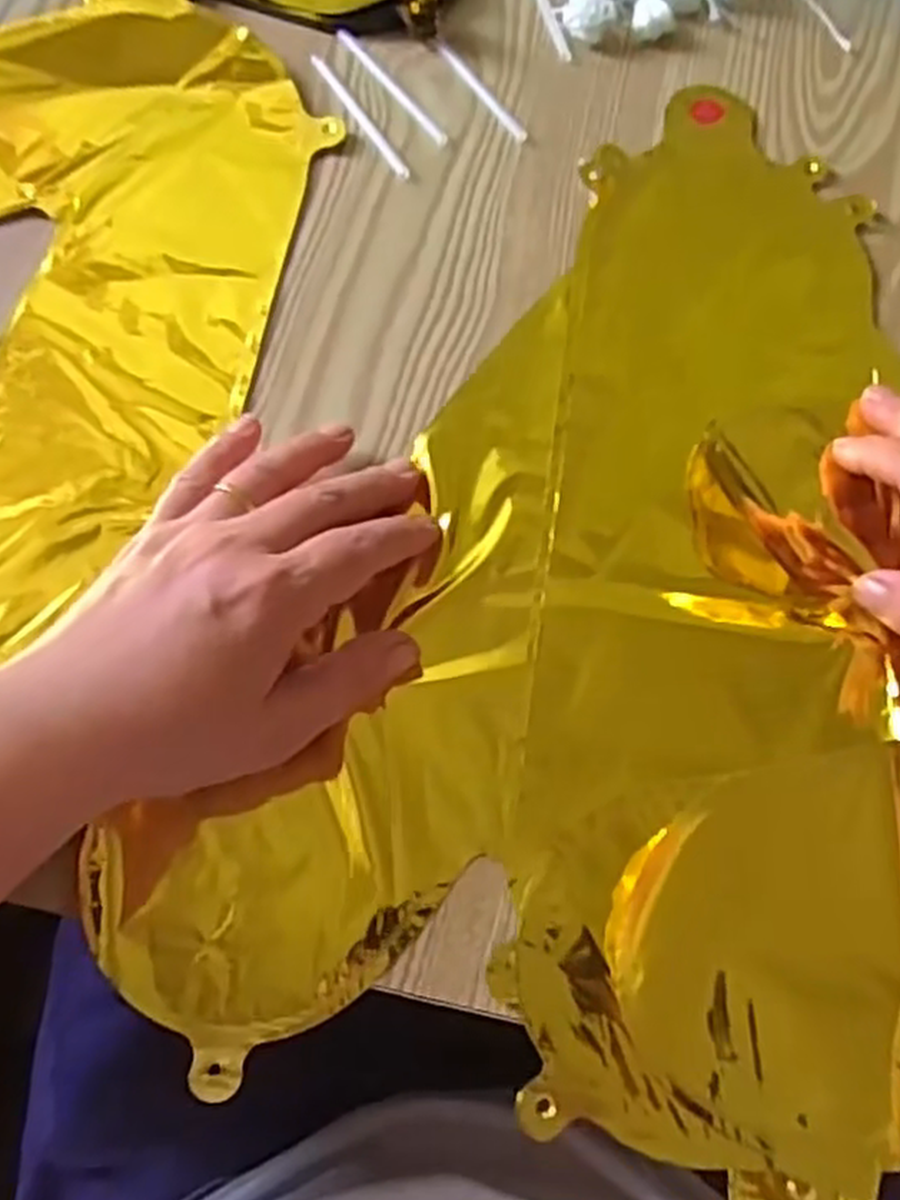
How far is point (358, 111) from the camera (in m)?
0.418
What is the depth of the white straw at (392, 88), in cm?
42.9
